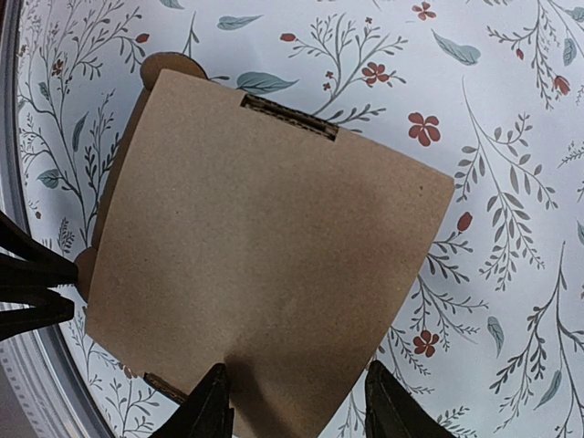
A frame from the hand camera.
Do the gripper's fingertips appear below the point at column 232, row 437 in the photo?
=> no
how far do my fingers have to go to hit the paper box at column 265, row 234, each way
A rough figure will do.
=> left 1 cm; up 5 cm; forward 2 cm
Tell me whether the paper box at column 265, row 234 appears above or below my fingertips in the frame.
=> above
